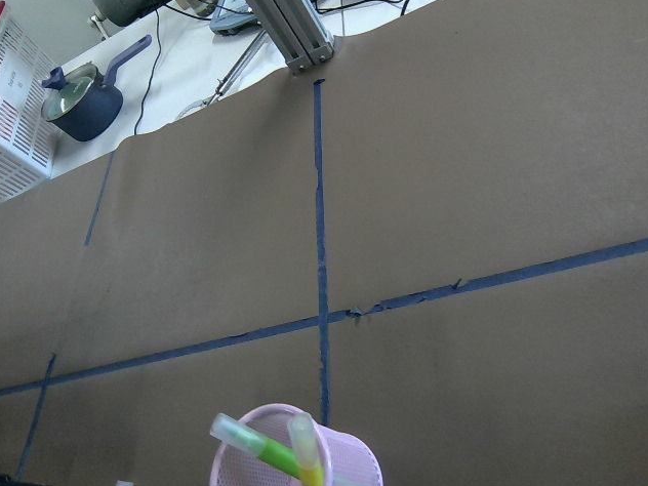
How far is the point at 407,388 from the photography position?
1.264 feet

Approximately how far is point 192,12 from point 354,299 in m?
1.011

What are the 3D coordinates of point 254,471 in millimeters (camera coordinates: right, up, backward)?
(-50, -164, -342)

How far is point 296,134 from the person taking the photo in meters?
0.602

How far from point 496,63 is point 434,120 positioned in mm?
90

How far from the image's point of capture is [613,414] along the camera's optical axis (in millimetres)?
312

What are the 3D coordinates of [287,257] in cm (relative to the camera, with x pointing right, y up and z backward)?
(-3.9, -1.6, -51.2)

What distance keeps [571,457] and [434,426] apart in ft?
0.308

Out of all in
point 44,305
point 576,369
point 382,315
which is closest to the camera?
point 576,369

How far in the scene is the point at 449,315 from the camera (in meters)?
0.397

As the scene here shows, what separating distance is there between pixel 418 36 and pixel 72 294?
58.1cm

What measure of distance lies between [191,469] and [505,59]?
0.517 meters

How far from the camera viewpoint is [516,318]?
370mm

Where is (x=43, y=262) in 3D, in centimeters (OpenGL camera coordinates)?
(-44.3, -3.2, -75.0)

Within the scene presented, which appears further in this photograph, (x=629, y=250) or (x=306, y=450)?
(x=629, y=250)

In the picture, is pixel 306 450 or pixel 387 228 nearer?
pixel 306 450

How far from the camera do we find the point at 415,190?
47.4 centimetres

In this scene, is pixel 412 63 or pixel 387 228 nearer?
pixel 387 228

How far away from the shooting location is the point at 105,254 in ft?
2.226

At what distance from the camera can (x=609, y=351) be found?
0.330 m

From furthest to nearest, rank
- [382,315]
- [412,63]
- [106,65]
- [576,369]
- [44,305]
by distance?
[106,65], [44,305], [412,63], [382,315], [576,369]

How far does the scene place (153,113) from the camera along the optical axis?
3.371ft

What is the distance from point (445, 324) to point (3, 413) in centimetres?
58.6
